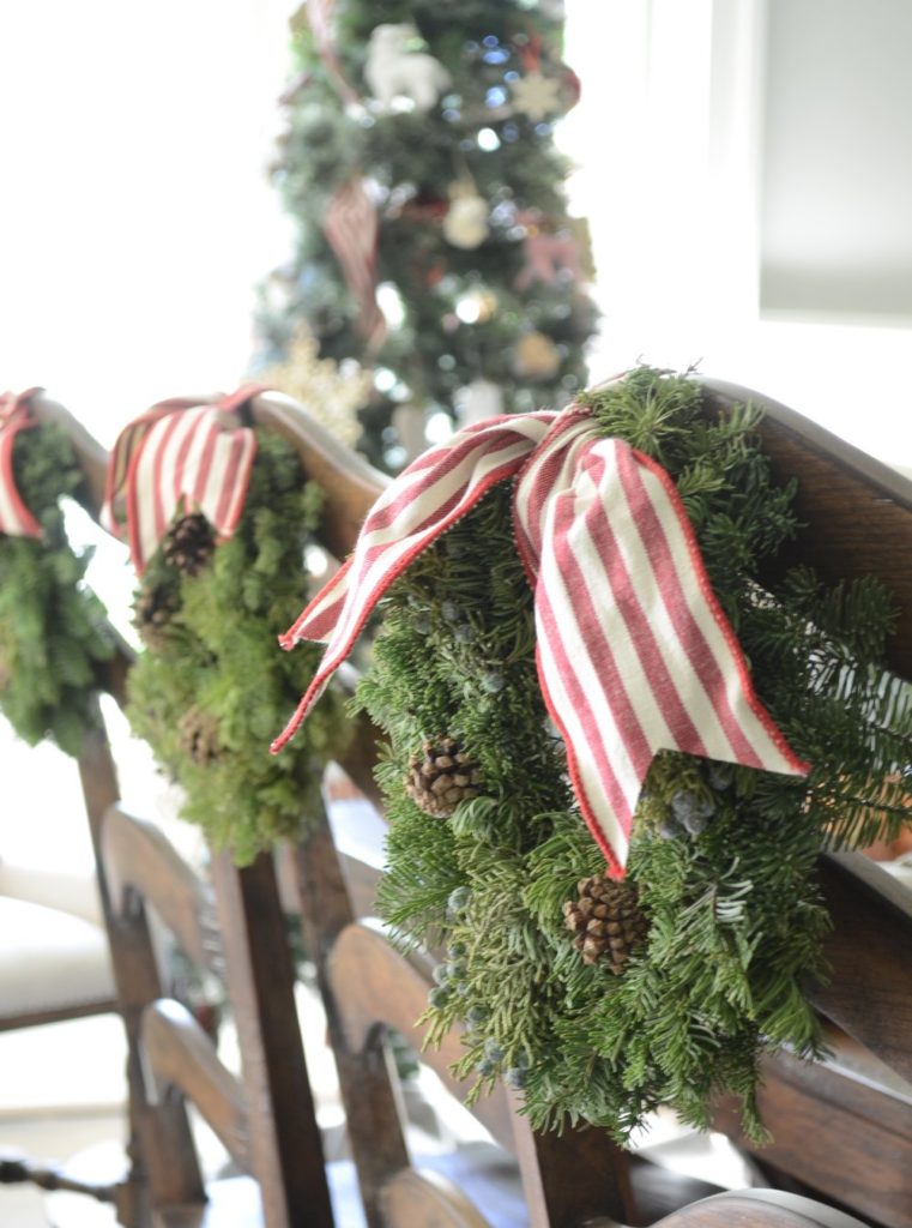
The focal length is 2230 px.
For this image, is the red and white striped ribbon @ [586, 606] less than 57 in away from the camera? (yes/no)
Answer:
Yes.
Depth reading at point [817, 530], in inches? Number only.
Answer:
35.2
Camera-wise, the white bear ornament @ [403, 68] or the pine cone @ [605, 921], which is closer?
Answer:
pine cone
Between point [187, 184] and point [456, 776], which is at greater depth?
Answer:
point [187, 184]
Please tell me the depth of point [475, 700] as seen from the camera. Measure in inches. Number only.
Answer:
38.4
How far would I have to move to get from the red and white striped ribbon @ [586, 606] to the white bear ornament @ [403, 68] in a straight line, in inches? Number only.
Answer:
81.8
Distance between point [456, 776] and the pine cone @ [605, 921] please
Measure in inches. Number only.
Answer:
4.0
